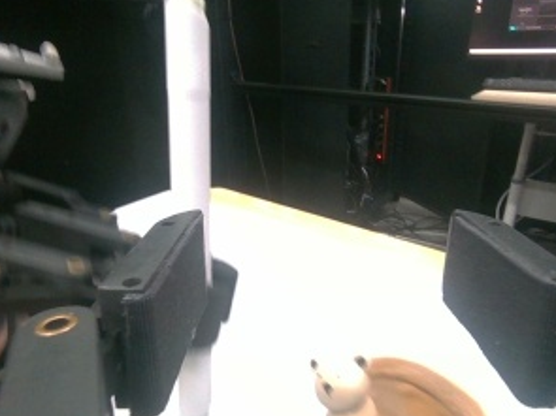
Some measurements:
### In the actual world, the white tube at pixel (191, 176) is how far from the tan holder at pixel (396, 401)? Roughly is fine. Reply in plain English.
The tan holder at pixel (396, 401) lies at a distance from the white tube at pixel (191, 176) of about 19 cm.

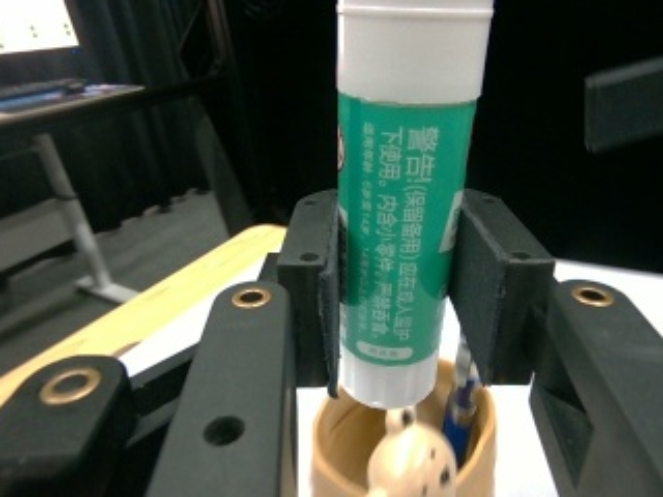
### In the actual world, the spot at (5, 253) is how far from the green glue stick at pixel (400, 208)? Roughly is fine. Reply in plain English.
The green glue stick at pixel (400, 208) lies at a distance from the spot at (5, 253) of about 179 cm.

